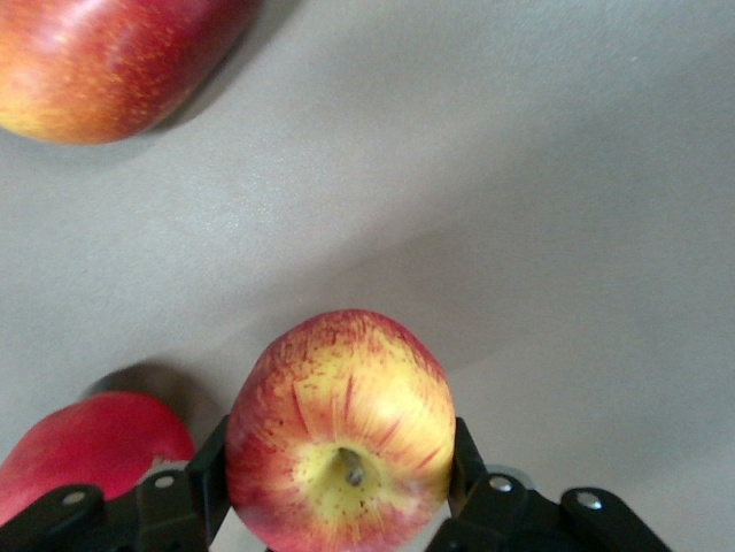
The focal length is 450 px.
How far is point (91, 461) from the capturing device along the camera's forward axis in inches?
6.52

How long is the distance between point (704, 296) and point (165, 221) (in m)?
0.252

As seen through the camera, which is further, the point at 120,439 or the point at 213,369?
the point at 213,369

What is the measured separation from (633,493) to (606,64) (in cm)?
22.0

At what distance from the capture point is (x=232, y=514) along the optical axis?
242mm

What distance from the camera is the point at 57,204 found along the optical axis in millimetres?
193

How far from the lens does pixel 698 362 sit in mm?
220

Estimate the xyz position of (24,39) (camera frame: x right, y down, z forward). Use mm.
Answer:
(-102, -71, 130)

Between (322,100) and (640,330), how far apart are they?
0.183 metres

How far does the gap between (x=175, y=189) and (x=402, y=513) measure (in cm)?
15.6

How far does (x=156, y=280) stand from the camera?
0.204 meters

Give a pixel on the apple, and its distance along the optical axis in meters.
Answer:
(341, 431), 0.116 meters

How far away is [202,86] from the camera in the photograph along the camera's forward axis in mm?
180

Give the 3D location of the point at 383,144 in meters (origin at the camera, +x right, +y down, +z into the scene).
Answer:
(0.005, -0.058, 0.188)

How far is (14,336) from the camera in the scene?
21.0 cm

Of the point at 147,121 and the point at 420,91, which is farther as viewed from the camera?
the point at 420,91

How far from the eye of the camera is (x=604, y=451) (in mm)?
234

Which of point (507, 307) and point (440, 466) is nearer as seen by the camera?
point (440, 466)
